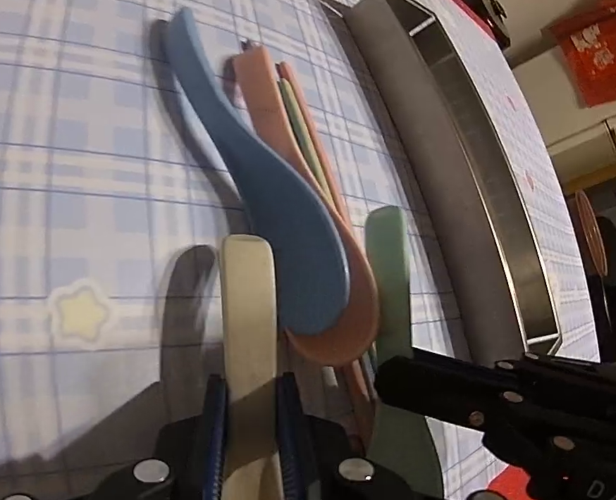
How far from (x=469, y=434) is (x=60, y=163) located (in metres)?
0.251

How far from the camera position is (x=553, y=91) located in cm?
166.6

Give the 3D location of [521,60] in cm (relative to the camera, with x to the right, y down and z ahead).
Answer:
(115.0, -100.6, 194.5)

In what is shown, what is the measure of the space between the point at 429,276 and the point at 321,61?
0.458ft

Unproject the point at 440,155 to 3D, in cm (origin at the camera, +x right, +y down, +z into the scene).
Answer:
(8.2, -5.8, 25.3)

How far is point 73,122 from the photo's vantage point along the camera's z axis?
0.127 metres

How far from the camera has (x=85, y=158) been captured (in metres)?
0.126

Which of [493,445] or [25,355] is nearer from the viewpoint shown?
[25,355]

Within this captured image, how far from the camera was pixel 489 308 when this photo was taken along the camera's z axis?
0.793 ft

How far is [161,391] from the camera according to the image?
4.75 inches

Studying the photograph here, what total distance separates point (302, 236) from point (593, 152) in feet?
6.782

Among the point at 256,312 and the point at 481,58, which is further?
the point at 481,58

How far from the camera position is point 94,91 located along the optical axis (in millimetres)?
136

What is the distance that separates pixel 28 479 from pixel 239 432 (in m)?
0.061

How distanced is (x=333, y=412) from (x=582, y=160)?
2119 millimetres

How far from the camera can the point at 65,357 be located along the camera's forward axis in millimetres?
104

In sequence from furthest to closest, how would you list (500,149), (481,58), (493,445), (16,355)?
(481,58) → (500,149) → (493,445) → (16,355)

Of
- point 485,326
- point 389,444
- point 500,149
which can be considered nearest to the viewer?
point 389,444

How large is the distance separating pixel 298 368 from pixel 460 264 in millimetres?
141

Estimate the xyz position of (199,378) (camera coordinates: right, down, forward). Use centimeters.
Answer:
(-3.4, 4.1, 13.1)

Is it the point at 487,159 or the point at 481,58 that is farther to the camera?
the point at 481,58

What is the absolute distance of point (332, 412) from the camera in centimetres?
16.4

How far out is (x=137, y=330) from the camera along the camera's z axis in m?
0.122
